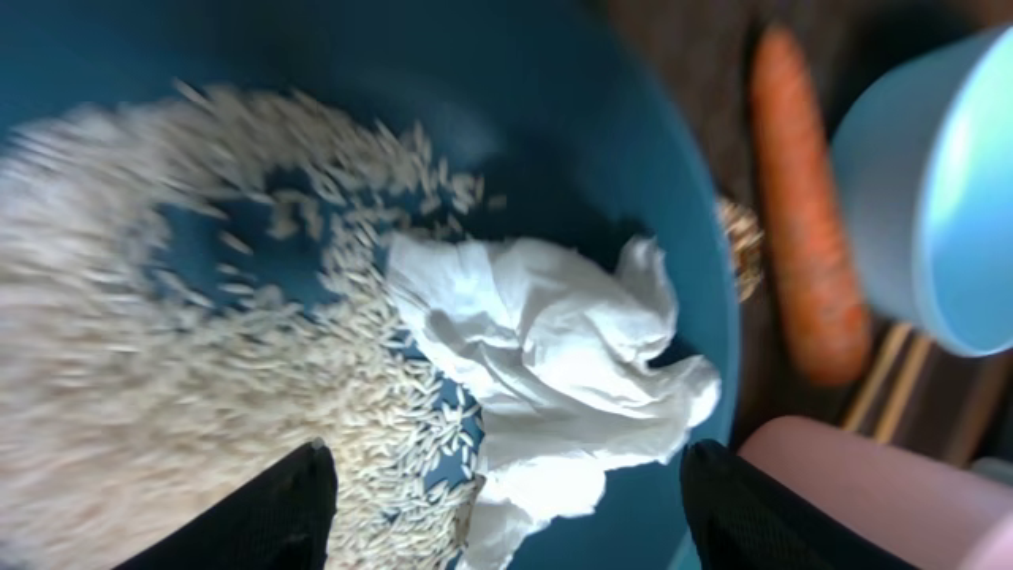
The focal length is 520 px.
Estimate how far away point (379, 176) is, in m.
0.131
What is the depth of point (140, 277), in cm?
11.3
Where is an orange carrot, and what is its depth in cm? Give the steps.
Position in the image: (825, 315)
Edge pixels: (759, 43), (840, 384)
Size in pixels = √((840 − 759)² + (384 − 43)²) = 350 px
Physical size ≈ 13.2 cm
Depth = focal length × physical size / size in pixels = 520 × 13.2 / 350 = 19.6 cm
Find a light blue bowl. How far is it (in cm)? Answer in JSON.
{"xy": [923, 141], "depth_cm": 15.9}
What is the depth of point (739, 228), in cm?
17.1
